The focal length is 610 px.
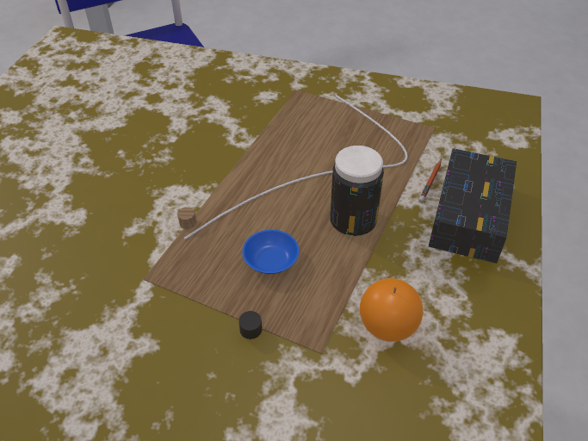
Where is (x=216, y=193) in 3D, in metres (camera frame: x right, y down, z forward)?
(-0.127, -0.045, 1.002)

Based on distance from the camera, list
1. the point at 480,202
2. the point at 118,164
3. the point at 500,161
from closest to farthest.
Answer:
the point at 480,202, the point at 500,161, the point at 118,164

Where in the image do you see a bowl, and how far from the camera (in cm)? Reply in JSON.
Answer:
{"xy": [270, 251], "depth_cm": 91.1}

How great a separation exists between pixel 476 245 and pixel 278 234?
0.946 ft

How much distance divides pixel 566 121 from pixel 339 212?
6.642 feet

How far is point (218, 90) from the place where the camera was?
3.938 ft

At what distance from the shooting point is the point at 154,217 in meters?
0.97

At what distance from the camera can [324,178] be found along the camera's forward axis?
3.363 ft

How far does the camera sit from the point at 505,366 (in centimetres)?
79.0

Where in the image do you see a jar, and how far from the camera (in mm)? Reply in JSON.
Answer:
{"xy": [355, 190], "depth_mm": 861}

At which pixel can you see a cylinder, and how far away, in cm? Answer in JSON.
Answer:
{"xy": [187, 218], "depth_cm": 93.3}

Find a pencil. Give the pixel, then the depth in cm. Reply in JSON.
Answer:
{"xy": [430, 182], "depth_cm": 101.0}

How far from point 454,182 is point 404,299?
251 mm

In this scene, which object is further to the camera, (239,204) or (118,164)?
(118,164)

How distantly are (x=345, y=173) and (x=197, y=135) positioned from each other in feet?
1.20

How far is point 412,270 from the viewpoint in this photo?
2.935 ft

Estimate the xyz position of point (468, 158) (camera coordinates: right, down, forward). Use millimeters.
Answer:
(277, -99, 974)

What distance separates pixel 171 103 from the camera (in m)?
1.17

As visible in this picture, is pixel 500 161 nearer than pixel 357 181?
No

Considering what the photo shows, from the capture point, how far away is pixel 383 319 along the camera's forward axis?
0.77m

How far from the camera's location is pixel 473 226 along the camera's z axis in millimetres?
873
